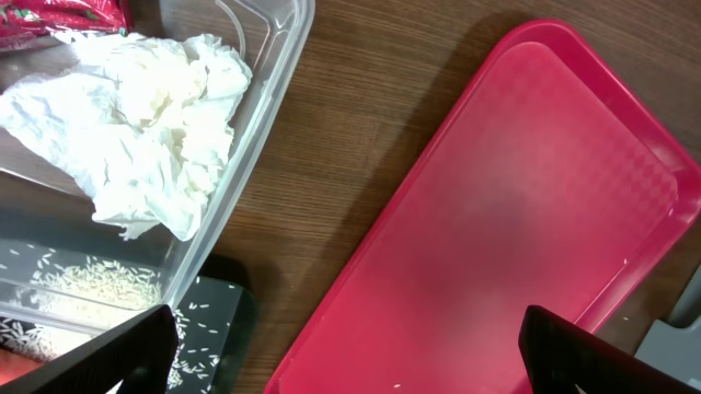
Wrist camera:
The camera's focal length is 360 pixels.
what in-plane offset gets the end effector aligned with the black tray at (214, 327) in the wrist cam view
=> Left by 10.7 cm / down by 14.1 cm
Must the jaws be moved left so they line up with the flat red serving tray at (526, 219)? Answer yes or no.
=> No
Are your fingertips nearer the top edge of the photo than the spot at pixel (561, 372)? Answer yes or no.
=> Yes
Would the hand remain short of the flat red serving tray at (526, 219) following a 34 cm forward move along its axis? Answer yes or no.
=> No
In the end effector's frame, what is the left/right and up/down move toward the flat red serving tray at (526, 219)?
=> Right by 16.0 cm / down by 8.7 cm
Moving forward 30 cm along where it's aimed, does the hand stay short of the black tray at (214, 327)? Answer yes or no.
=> No
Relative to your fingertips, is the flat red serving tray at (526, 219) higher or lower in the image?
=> Higher
